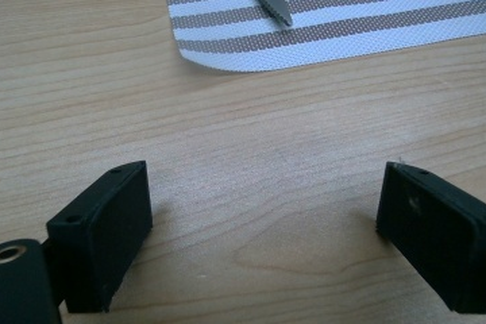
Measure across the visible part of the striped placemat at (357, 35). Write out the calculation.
Real size: about 15.1 cm
Edges: (174, 35), (471, 35)
Size in pixels = 471 - 174 = 297 px
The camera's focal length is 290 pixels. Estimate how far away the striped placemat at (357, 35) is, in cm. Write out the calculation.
Distance from the camera = focal length * real size / size in pixels = 290 * 15.1 / 297 = 14.7 cm
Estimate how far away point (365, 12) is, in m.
0.156
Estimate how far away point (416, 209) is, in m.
0.074
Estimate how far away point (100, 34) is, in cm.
14.9
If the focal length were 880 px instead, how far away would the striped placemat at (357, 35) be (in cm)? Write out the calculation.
Distance from the camera = focal length * real size / size in pixels = 880 * 15.1 / 297 = 44.7 cm
